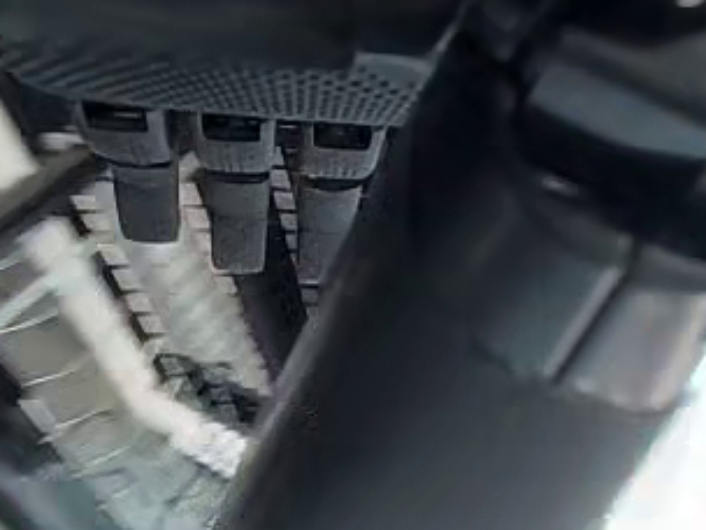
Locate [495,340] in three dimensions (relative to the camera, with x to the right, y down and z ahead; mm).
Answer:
(11, 6, 55)

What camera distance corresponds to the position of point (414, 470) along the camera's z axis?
0.061 metres

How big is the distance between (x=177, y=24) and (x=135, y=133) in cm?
7.6

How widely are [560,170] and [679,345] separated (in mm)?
17

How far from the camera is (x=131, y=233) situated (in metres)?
0.167

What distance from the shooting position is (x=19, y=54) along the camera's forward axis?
6.8 centimetres

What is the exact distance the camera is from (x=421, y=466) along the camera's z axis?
0.198 feet

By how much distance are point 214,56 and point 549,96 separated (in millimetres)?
27

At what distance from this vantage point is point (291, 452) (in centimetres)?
6.6

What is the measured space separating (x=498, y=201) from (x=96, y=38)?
0.118 feet

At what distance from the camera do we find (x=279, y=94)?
79 millimetres

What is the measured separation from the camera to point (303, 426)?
6.5 cm

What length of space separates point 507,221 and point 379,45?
1.7 cm

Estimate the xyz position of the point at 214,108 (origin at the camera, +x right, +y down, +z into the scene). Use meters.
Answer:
(-0.018, -0.020, 0.091)

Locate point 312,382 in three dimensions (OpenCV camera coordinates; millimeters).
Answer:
(-4, 11, 65)

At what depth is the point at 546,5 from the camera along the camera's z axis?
5.2 cm

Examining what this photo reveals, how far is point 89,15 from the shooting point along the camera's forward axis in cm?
5.6

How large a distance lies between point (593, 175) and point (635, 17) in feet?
0.038
